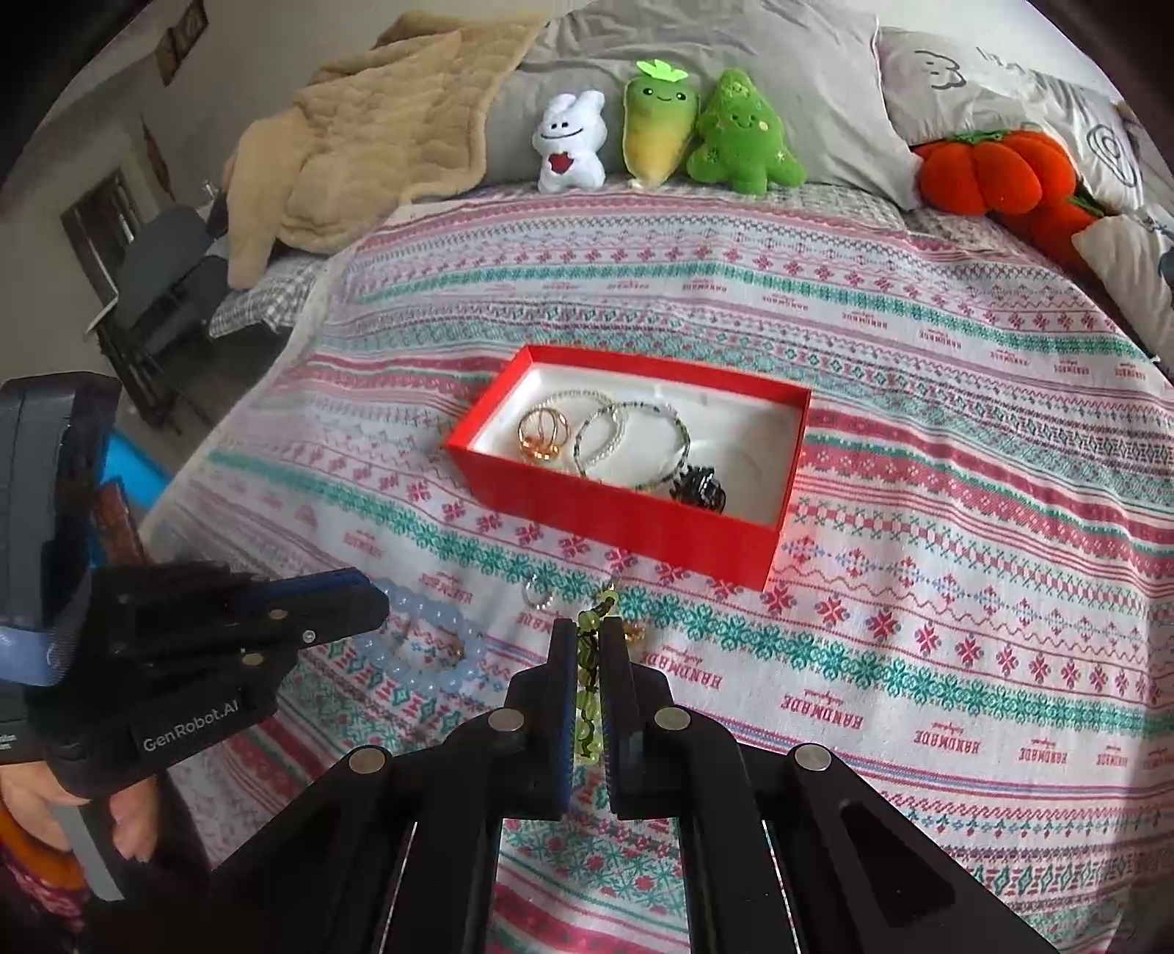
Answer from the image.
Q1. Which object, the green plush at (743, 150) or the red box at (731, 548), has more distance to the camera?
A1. My answer is the green plush.

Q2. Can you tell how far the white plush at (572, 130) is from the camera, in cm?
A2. 49.3cm from the camera.

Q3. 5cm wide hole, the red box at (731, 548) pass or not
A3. No

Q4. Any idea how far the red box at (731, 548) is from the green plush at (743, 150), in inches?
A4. roughly 22.5in

